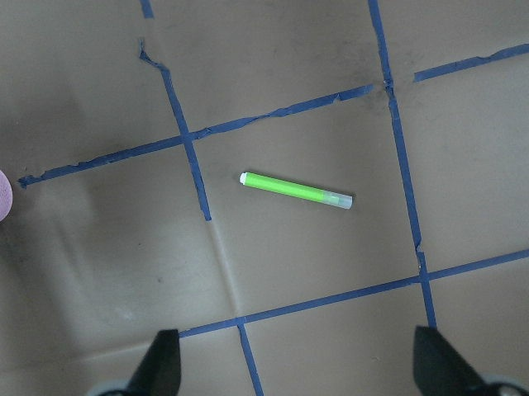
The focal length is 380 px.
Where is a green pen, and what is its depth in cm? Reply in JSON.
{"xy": [254, 181], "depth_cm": 44.1}
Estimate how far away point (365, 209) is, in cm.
45.8
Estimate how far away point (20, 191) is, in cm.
45.8
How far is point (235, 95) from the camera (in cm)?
43.3
